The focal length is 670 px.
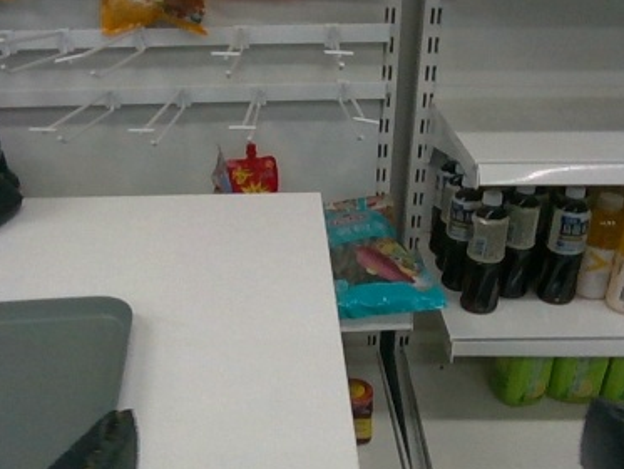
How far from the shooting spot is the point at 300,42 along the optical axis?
1161mm

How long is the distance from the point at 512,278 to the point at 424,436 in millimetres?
331

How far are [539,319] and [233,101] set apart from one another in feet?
2.10

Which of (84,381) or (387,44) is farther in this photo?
(387,44)

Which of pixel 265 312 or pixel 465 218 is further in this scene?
pixel 465 218

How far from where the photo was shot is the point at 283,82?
3.930 ft

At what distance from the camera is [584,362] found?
1240 millimetres

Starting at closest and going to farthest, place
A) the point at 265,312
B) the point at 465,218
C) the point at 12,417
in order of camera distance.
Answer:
the point at 12,417, the point at 265,312, the point at 465,218

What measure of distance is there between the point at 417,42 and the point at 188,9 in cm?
39.5

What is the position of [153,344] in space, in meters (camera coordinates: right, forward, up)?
(-0.130, 0.544, -0.090)

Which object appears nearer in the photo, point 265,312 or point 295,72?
point 265,312

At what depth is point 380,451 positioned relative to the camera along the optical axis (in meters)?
1.17

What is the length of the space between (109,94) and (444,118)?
57.7 cm

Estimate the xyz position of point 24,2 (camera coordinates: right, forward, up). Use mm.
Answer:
(-473, 1116, 381)

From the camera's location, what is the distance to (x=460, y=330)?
1.07 metres

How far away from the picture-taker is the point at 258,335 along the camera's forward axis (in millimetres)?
556

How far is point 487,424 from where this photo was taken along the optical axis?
1246mm

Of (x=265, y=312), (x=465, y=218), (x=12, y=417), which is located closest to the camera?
(x=12, y=417)

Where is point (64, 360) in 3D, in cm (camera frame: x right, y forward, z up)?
(-19.3, 51.4, -9.8)

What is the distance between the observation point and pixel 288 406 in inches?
18.90

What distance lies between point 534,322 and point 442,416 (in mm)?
283

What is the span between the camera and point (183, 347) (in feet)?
1.77

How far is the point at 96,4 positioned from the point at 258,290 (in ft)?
2.40
